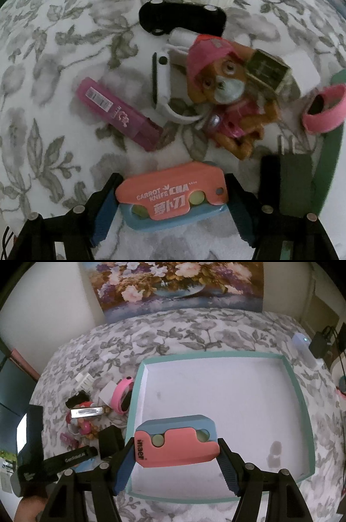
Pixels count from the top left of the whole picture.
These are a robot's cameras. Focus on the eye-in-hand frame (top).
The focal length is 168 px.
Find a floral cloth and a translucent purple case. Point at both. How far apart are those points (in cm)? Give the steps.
Floral cloth: pixel (35, 97), depth ≈ 13.0 cm
Translucent purple case: pixel (114, 111), depth ≈ 11.6 cm
Difference across the image ≈ 10.2 cm
Depth difference = 13.0 - 11.6 = 1.4 cm
Distance = √(difference across the image² + depth difference²) = √(10.2² + 1.4²) = 10.3 cm
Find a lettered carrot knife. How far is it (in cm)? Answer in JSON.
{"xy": [169, 193], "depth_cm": 9.2}
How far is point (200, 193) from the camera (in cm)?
9.1
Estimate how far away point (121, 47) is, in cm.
13.4
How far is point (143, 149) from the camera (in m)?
0.123
